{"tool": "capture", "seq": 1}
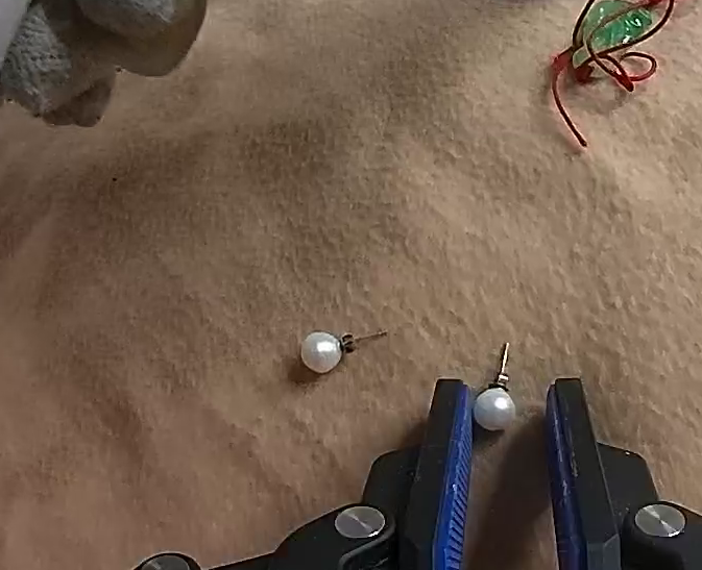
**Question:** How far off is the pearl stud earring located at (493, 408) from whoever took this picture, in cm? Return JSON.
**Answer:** {"estimate_cm": 12.2}

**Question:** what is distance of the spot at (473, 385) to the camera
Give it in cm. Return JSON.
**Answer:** {"estimate_cm": 13.0}

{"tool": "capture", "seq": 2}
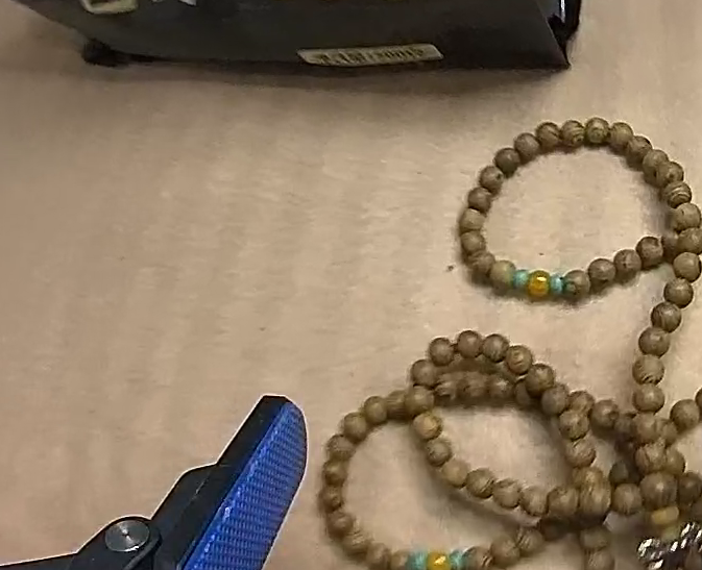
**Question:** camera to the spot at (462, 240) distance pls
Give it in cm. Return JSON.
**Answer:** {"estimate_cm": 16.2}

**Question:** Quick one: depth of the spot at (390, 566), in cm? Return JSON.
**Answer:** {"estimate_cm": 14.5}

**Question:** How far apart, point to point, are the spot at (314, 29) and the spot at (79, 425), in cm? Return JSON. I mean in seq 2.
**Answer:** {"estimate_cm": 15.2}

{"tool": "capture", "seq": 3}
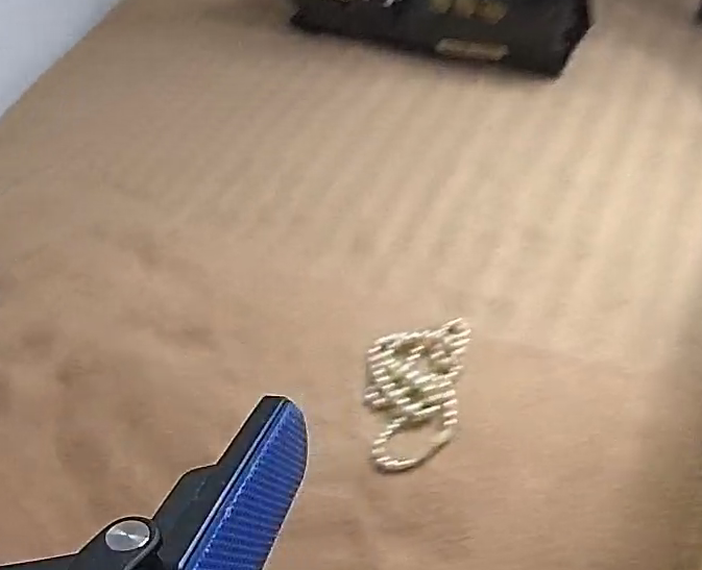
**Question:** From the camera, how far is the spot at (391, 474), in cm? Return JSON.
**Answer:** {"estimate_cm": 25.6}

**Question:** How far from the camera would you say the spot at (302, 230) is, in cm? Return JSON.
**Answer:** {"estimate_cm": 34.9}

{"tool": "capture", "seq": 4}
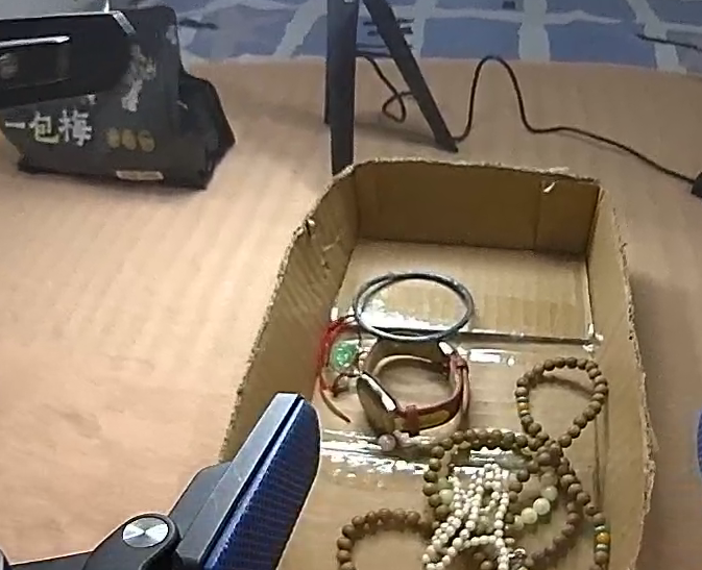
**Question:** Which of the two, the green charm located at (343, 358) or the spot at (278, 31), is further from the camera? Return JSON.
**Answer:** {"estimate": "spot at (278, 31)"}

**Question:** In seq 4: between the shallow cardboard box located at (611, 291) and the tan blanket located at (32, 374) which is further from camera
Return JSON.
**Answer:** {"estimate": "tan blanket"}

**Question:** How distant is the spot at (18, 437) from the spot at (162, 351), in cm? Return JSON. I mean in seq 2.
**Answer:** {"estimate_cm": 8.3}

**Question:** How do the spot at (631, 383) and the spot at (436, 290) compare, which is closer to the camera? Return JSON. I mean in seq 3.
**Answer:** {"estimate": "spot at (631, 383)"}

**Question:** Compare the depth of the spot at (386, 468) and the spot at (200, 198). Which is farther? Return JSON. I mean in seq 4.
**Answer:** {"estimate": "spot at (200, 198)"}

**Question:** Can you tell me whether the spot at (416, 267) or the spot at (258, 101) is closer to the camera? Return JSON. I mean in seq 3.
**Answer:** {"estimate": "spot at (416, 267)"}

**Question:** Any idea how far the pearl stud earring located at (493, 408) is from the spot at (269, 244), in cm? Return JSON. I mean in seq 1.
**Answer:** {"estimate_cm": 7.1}

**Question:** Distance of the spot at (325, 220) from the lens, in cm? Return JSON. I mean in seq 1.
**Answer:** {"estimate_cm": 15.9}

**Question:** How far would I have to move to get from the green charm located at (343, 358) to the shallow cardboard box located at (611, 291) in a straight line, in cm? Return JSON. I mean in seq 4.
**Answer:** {"estimate_cm": 15.4}

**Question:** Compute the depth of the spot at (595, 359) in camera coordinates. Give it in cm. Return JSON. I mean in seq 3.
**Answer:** {"estimate_cm": 25.9}

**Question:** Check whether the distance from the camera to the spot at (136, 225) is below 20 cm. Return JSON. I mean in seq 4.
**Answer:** {"estimate": false}

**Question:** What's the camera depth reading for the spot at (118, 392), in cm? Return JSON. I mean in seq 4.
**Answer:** {"estimate_cm": 37.8}

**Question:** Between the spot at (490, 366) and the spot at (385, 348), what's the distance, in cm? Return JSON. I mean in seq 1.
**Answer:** {"estimate_cm": 2.4}

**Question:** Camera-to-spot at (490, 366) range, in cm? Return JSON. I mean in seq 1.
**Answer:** {"estimate_cm": 13.0}

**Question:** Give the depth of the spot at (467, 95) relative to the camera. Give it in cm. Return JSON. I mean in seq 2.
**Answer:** {"estimate_cm": 18.0}

